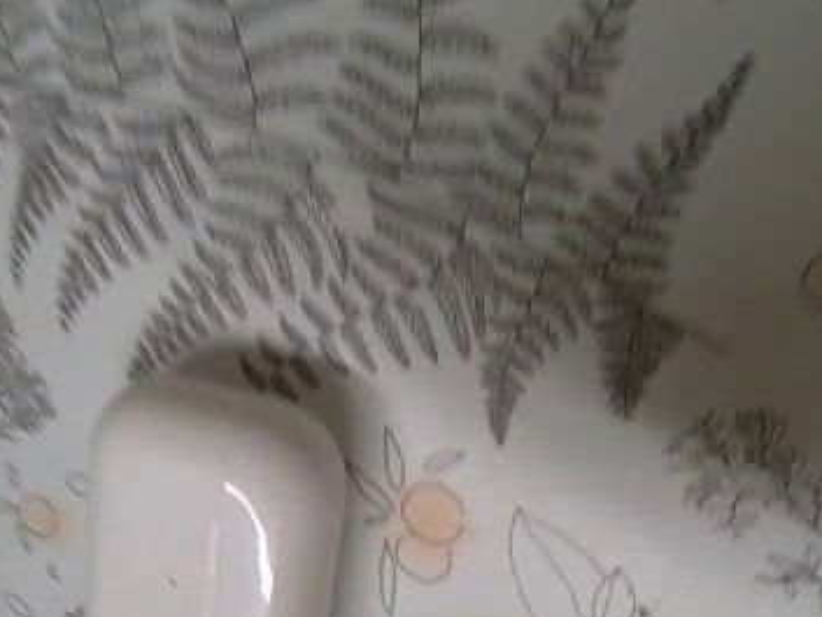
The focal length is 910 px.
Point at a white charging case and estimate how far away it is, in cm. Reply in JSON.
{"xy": [217, 557], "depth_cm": 14.4}
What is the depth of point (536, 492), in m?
0.142
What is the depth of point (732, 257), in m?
0.122
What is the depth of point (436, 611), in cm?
15.4
